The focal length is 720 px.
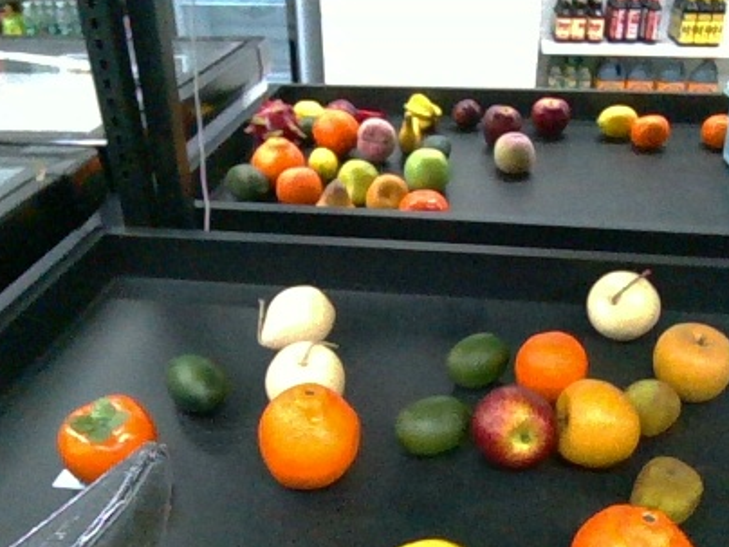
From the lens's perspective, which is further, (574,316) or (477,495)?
(574,316)

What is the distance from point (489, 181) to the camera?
1394 mm

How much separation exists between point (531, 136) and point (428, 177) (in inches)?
16.60

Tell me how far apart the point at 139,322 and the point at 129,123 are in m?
0.27

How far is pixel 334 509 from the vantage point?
66.1 cm

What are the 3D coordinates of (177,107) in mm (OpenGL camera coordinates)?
(-264, 235, -1046)

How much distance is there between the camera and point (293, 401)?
677 mm

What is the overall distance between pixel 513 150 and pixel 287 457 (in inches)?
36.86

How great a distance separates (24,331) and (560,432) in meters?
0.64

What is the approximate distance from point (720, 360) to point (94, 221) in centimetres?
87.6

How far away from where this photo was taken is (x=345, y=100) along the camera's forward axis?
1755mm

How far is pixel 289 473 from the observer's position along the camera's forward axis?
65.8 centimetres

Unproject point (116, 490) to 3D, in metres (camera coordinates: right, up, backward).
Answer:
(-0.030, -0.027, -0.088)

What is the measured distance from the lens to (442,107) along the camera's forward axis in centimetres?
175.6

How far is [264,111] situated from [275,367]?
2.971ft

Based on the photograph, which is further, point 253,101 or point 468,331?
point 253,101

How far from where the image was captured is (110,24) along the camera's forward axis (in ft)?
3.05

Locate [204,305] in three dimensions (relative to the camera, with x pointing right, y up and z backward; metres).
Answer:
(-0.222, -0.046, -1.014)

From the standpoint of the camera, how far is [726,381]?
2.481 ft

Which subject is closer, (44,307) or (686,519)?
(686,519)

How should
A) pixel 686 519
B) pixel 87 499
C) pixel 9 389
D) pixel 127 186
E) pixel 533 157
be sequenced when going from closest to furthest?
pixel 87 499 < pixel 686 519 < pixel 9 389 < pixel 127 186 < pixel 533 157

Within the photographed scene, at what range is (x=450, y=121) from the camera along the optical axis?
1733 mm

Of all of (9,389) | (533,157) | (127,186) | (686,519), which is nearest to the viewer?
(686,519)
